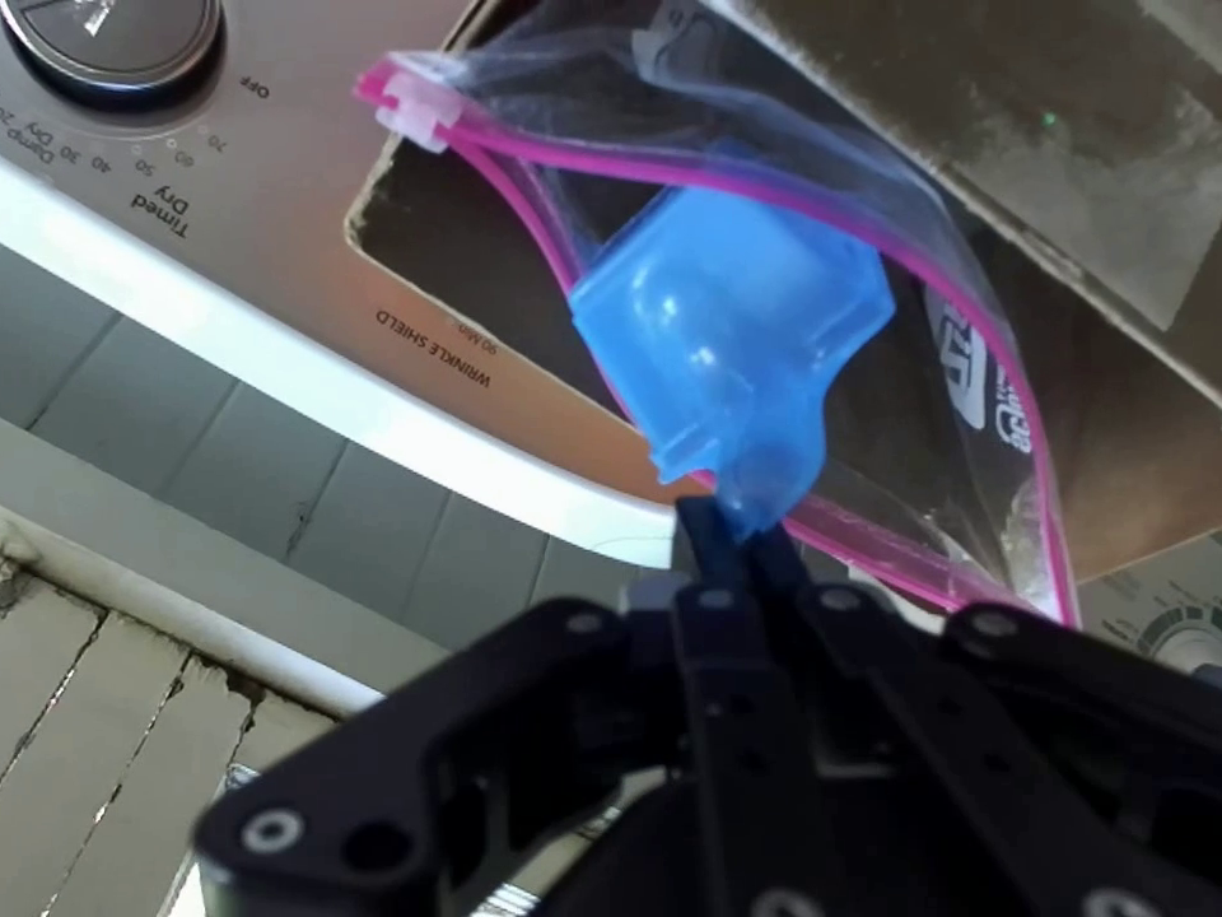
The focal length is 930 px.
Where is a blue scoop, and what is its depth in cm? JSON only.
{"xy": [730, 301], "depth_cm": 15.4}
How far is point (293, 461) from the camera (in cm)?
63.4
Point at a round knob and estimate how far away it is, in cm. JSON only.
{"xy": [119, 52], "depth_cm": 30.8}
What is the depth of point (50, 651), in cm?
49.5
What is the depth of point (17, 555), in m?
0.50
